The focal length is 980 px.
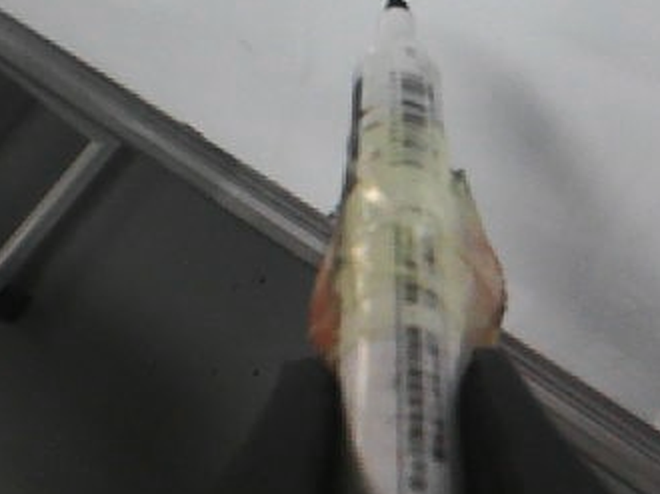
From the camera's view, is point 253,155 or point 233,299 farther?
point 233,299

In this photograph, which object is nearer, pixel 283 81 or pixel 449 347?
pixel 449 347

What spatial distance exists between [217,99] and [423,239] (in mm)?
196

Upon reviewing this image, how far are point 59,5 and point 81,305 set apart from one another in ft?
3.286

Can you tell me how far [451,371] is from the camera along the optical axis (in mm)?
109

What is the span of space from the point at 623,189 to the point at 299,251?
11.4 cm

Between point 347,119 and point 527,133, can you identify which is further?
point 347,119

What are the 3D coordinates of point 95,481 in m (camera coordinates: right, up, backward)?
(-0.277, -0.275, -1.224)

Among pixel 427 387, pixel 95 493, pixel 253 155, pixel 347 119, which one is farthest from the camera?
pixel 95 493

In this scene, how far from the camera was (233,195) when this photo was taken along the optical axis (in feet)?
1.048

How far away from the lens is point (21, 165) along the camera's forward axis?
138.5 centimetres

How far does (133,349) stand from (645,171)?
3.606ft

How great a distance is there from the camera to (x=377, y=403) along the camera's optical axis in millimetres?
104

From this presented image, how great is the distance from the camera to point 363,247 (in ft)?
0.406

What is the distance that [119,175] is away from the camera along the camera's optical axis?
1.354 m

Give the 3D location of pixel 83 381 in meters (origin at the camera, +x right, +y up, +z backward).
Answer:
(-0.305, -0.164, -1.269)

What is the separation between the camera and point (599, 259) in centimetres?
24.3

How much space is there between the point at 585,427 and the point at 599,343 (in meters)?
0.026

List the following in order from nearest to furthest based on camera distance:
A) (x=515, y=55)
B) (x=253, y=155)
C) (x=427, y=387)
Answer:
(x=427, y=387)
(x=515, y=55)
(x=253, y=155)

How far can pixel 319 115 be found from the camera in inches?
11.09

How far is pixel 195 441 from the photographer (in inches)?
47.39

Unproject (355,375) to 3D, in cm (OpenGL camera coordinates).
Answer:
(0.3, -1.4, -10.8)

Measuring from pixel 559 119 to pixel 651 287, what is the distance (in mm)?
48
